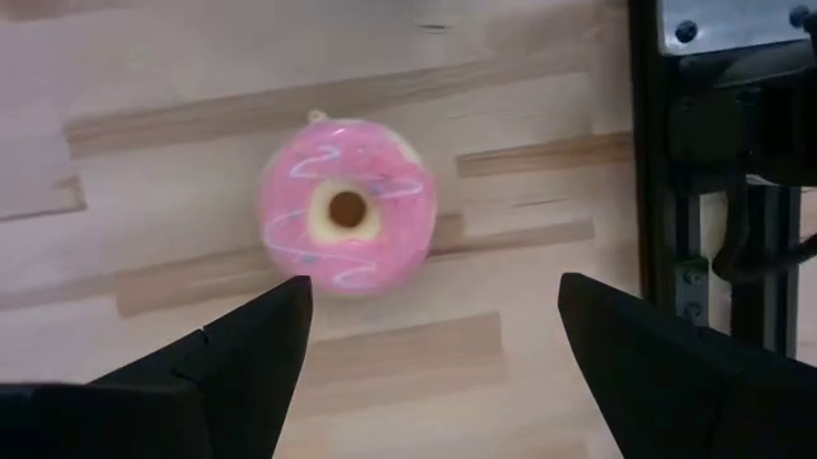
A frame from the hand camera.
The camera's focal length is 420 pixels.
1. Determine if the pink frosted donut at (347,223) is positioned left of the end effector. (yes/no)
Yes.
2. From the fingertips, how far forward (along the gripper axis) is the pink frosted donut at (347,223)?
90 millimetres.
